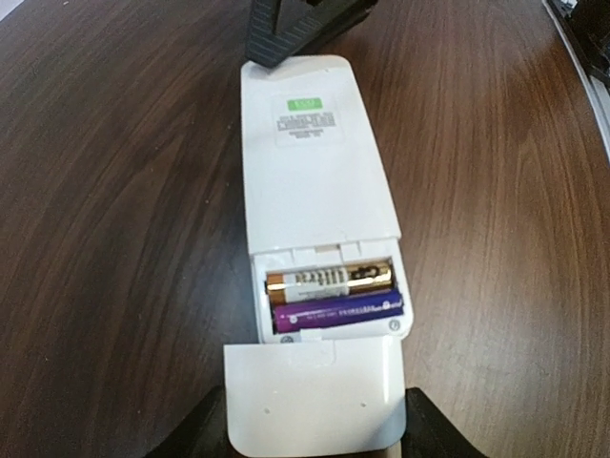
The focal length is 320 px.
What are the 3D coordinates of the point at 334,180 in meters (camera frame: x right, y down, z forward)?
(0.008, -0.021, 0.116)

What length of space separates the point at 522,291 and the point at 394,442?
0.296 ft

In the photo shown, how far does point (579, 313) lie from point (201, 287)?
0.584ft

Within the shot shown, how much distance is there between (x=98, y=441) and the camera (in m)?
0.090

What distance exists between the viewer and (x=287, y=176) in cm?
11.6

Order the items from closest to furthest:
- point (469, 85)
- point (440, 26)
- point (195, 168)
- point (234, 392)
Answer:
1. point (234, 392)
2. point (195, 168)
3. point (469, 85)
4. point (440, 26)

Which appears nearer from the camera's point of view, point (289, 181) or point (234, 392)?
point (234, 392)

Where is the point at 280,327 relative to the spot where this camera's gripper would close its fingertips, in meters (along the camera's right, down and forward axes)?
(-0.011, -0.025, 0.006)

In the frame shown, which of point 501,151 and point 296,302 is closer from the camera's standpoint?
point 296,302

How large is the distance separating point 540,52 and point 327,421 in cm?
32.9

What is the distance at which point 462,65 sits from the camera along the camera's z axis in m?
0.181

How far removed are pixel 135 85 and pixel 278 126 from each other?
108 millimetres

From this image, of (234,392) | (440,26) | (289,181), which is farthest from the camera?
(440,26)

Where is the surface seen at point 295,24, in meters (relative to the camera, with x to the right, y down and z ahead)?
(-0.008, -0.094, 0.119)

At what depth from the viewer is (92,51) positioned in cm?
17.3

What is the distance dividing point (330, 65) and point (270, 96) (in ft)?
0.118

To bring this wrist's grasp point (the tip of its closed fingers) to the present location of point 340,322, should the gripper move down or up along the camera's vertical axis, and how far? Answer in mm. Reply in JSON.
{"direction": "up", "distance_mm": 26}

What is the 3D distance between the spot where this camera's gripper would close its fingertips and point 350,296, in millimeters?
38

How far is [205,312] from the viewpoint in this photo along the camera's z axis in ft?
0.372

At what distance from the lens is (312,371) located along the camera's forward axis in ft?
0.288

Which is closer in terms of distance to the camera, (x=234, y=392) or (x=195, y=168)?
(x=234, y=392)

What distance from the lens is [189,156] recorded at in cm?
13.9

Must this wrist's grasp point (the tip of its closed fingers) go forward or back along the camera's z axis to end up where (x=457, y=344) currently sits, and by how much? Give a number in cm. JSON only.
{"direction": "forward", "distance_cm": 2.1}

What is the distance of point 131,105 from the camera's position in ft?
0.494

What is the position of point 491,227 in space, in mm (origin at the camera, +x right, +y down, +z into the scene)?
(83, -5, 134)

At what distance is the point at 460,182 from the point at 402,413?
0.108 meters

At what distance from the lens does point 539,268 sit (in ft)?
0.420
